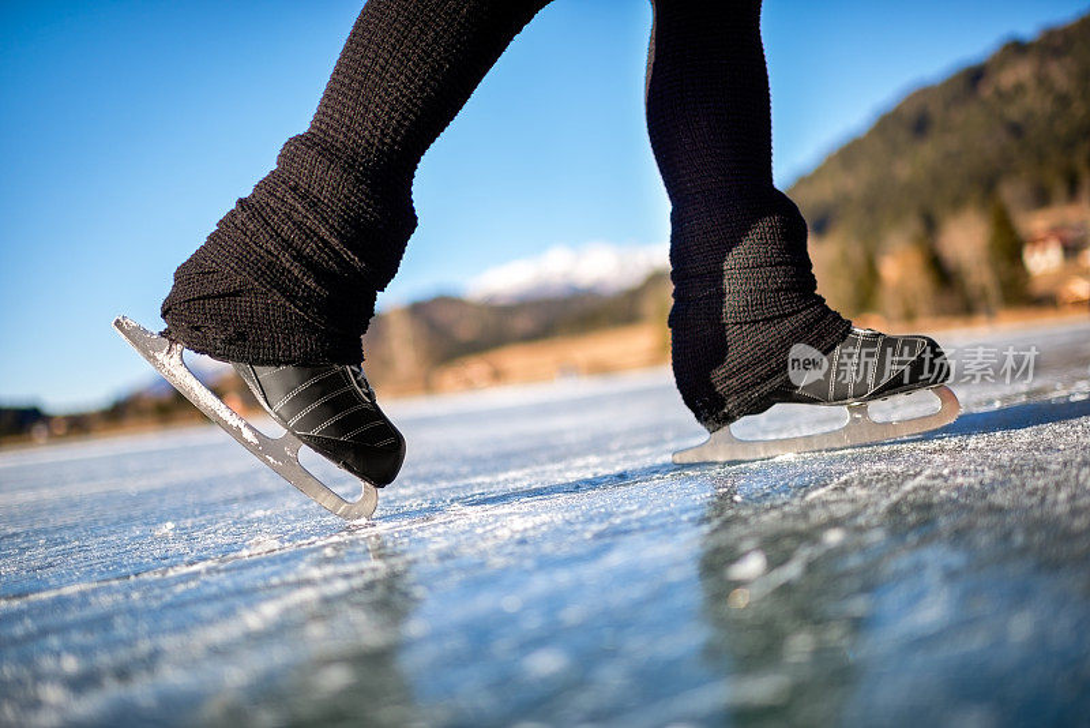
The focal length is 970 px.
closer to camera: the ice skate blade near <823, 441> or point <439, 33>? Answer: Point <439, 33>
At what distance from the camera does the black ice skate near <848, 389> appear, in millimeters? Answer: 915 mm
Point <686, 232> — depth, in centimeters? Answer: 93.8 cm
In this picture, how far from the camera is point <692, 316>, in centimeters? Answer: 93.8 cm
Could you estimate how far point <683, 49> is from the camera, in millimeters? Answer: 953 mm
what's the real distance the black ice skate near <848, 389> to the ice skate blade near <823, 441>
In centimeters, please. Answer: 5.9 cm
